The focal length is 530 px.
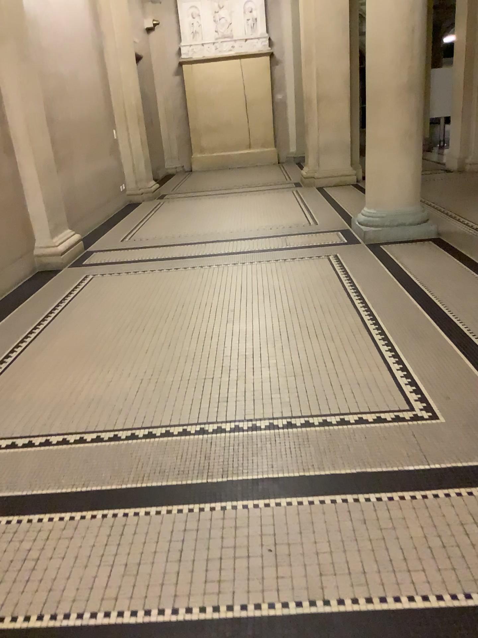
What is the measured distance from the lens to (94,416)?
102 inches

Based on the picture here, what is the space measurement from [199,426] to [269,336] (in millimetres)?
1027

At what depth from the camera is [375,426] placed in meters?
2.31

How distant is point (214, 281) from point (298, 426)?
91.7 inches

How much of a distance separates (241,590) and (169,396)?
1267 mm

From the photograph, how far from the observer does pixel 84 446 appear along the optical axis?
2.36 m

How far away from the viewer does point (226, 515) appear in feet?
6.17

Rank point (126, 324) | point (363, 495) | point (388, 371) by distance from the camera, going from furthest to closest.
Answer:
point (126, 324)
point (388, 371)
point (363, 495)

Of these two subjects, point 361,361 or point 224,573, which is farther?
point 361,361

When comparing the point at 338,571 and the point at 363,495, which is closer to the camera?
the point at 338,571

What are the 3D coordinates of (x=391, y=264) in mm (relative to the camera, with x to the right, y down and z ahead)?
(1310, -409, 4531)

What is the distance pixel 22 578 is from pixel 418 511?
132cm

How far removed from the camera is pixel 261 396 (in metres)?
2.64

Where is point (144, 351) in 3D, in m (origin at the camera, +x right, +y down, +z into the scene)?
(-0.58, 0.24, 3.27)

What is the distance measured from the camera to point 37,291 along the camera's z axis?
4699 millimetres

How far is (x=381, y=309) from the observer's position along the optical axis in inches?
140

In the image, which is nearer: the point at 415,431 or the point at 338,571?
the point at 338,571

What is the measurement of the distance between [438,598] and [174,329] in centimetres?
241

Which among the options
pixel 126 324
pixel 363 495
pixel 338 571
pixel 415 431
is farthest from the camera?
pixel 126 324

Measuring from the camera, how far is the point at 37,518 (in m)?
1.94

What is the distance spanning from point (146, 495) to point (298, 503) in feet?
1.87

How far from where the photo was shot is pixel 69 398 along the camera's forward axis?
9.14 feet

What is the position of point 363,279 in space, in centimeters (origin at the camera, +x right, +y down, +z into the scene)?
(100, -26, 422)
